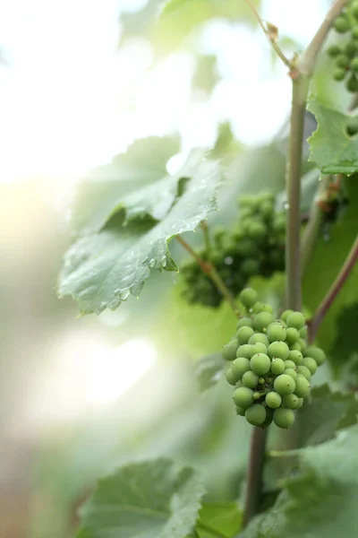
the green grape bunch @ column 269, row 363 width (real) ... 5.4 cm
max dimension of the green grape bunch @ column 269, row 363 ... 7.9 cm
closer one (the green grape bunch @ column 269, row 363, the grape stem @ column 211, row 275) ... the green grape bunch
